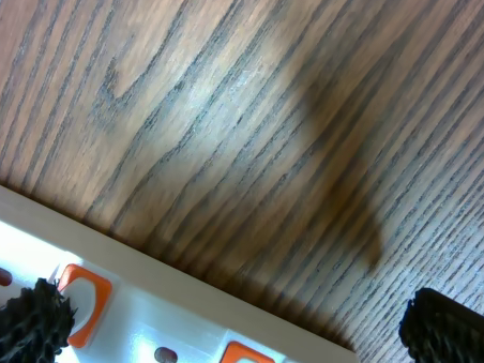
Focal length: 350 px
| fingertip-to-red switch located at (80, 297) distance (inches) | 2.0 |
